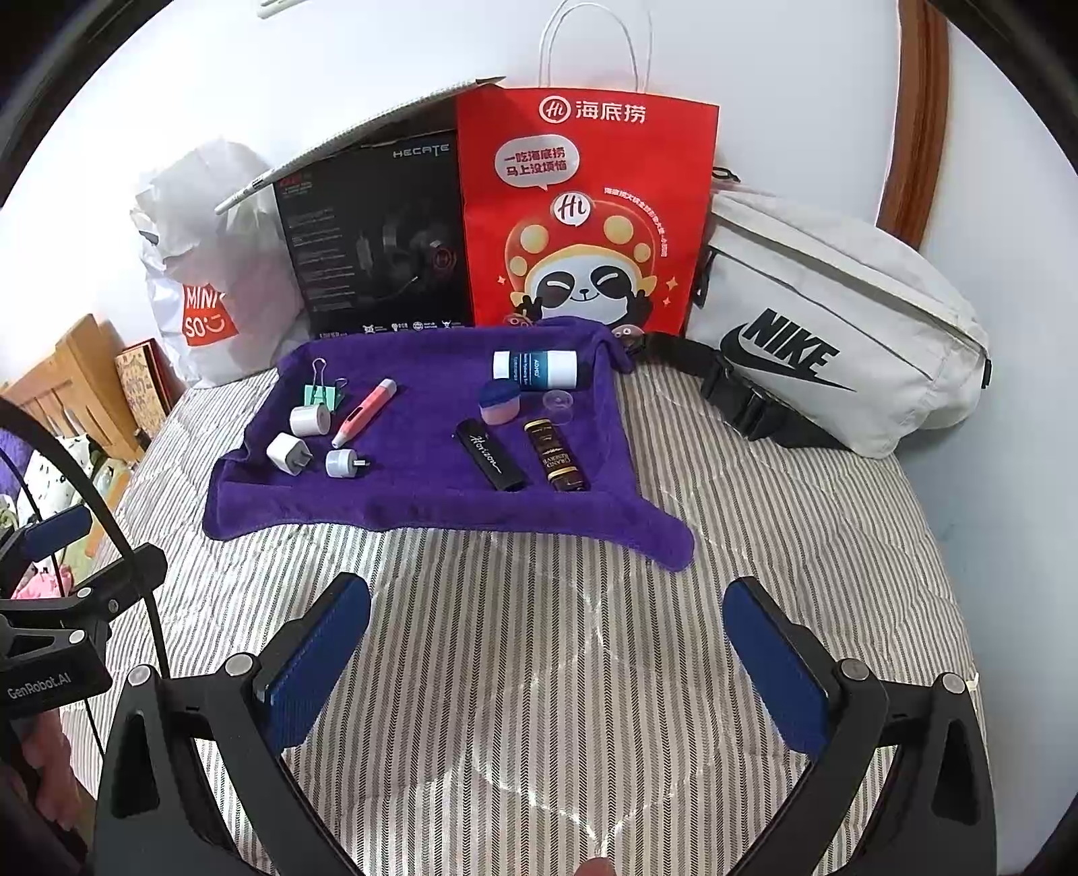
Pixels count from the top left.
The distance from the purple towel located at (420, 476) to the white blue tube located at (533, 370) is 5.3 in.
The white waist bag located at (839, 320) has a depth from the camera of 11.3 in.
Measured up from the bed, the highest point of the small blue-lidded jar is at 1.6 in.
